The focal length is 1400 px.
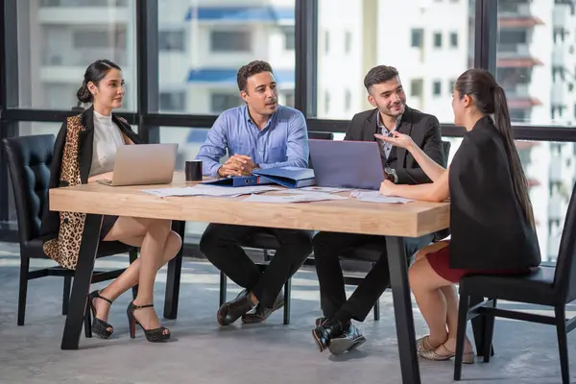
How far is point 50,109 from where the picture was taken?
30.0 feet

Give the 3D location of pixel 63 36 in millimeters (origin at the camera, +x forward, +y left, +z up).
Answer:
(9312, 1494, 1040)

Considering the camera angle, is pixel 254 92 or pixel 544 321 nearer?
pixel 544 321

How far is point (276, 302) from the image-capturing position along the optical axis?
6318 millimetres

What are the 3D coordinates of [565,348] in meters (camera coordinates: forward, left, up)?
(4.88, -0.97, -0.54)

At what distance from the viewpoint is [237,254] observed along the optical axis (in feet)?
20.4

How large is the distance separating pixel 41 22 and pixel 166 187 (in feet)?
13.6

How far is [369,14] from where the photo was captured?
8024 mm

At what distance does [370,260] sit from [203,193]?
2.76ft

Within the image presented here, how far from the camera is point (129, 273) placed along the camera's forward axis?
5988mm

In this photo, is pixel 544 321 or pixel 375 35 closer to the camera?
pixel 544 321

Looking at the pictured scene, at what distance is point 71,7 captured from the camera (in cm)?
921

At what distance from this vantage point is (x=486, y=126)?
195 inches

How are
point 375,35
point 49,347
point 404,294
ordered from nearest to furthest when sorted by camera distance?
point 404,294, point 49,347, point 375,35

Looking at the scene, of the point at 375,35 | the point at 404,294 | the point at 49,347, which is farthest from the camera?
the point at 375,35

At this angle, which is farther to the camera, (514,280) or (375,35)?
(375,35)

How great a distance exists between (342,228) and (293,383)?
71 cm

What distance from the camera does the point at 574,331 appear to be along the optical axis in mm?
6215

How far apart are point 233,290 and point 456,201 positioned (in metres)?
2.75

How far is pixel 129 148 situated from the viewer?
5482 millimetres

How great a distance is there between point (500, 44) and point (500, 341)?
2.16m

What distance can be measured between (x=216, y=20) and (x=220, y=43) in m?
0.15

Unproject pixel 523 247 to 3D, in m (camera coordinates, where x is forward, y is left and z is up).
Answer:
(4.91, -0.83, -0.19)
